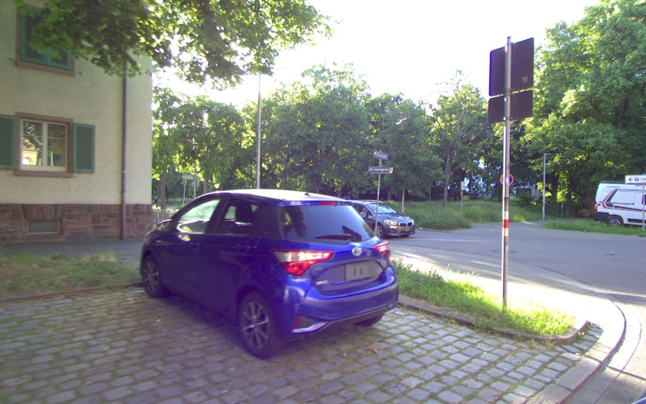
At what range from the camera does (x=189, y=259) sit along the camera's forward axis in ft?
15.6

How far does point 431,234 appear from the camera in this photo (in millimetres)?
18913

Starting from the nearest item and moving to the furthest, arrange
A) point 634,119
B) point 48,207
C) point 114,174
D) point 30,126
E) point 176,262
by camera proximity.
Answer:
point 176,262, point 48,207, point 114,174, point 30,126, point 634,119

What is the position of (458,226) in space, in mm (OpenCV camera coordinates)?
(7453, 1277, 23204)

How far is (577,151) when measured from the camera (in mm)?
28445

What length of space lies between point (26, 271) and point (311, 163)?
31836mm

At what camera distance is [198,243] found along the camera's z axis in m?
4.58

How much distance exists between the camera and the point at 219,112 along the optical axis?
989 inches

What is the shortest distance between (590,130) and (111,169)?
96.3 feet

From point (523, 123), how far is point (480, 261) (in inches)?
1181

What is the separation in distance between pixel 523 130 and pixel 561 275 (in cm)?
3450

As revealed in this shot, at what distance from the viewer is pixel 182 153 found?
2703 cm

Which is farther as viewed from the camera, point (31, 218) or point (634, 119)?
point (634, 119)

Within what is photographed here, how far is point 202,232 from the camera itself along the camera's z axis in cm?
469

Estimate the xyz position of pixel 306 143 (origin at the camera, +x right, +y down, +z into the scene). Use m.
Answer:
(-1.28, -4.23, 31.10)

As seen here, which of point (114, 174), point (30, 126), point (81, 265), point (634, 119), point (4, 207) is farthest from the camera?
point (634, 119)

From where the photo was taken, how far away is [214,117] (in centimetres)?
2450

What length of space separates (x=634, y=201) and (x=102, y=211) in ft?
83.0

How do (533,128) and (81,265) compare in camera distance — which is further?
(533,128)

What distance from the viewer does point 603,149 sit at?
2675 cm

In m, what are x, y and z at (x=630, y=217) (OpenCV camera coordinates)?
(16.40, 0.81, 22.82)

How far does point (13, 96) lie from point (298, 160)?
74.1 ft

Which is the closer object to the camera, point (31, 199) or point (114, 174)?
point (31, 199)
